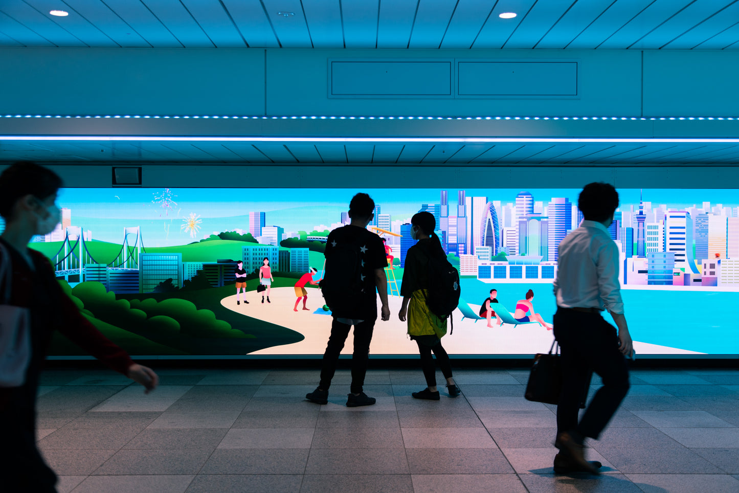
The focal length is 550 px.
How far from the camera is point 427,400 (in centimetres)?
514

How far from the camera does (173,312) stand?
641 cm

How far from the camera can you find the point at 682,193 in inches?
253

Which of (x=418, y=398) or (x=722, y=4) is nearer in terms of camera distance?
(x=722, y=4)

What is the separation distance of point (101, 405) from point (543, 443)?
379 centimetres

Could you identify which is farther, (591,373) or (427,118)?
(427,118)

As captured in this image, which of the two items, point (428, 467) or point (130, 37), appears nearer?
point (428, 467)

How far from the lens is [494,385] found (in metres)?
5.74

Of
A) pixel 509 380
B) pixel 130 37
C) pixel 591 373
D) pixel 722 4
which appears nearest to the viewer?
pixel 591 373

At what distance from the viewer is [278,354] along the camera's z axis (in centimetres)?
641

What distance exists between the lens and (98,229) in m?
6.45

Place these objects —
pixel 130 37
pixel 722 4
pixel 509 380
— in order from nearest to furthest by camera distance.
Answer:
pixel 722 4 < pixel 130 37 < pixel 509 380

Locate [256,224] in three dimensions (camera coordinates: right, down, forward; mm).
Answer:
(-1328, -256, 6527)

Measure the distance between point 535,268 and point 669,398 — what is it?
1979mm

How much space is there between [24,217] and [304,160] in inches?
178

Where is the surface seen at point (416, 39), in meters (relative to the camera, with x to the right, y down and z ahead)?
(0.41, -1.83, 4.89)

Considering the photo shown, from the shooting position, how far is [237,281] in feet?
21.2

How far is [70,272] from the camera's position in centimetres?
640

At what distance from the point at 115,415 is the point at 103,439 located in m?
0.64

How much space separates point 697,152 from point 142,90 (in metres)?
5.44

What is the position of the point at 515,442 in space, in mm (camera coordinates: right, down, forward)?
(1059, 1421, 4020)

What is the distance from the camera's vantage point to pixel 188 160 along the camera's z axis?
20.6 feet

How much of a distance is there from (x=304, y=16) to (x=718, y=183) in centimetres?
511
